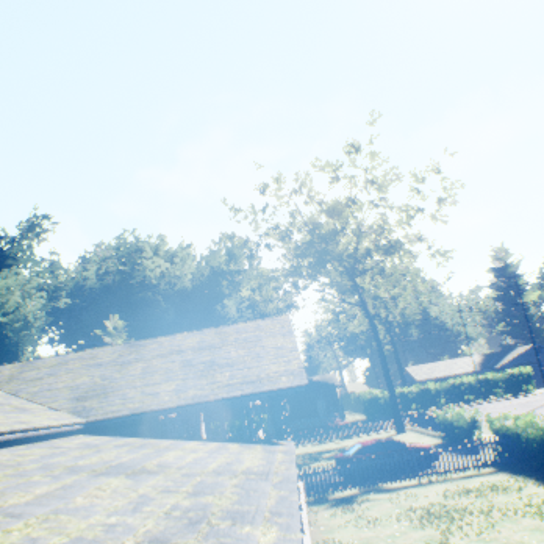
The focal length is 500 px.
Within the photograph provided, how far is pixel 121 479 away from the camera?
185 inches

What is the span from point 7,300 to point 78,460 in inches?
1438

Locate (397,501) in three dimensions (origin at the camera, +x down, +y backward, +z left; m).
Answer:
(8.40, -17.93, -4.55)

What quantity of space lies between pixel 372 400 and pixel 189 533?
59.3 metres

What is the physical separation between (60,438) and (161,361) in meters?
4.37

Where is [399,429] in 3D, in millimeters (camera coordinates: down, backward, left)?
(12809, -39894, -10184)

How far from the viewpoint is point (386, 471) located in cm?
2303

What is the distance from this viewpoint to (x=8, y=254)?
46.7 m

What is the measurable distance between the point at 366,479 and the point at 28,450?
1715cm

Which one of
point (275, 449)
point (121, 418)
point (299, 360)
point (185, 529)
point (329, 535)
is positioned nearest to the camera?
point (185, 529)

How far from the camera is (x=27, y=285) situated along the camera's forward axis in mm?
38081

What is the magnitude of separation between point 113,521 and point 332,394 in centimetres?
7039

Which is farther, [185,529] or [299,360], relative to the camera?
[299,360]

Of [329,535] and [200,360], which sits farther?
[329,535]

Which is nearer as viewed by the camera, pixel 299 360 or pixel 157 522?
pixel 157 522

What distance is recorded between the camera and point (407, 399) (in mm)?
58611

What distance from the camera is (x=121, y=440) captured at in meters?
8.50

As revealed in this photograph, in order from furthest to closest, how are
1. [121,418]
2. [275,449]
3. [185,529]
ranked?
[121,418], [275,449], [185,529]

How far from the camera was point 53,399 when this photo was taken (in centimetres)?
1111

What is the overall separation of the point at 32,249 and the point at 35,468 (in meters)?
49.9

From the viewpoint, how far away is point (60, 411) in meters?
10.1

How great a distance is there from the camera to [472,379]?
59.7 meters

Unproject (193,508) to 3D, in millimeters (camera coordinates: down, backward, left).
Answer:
(1756, -3594, 584)
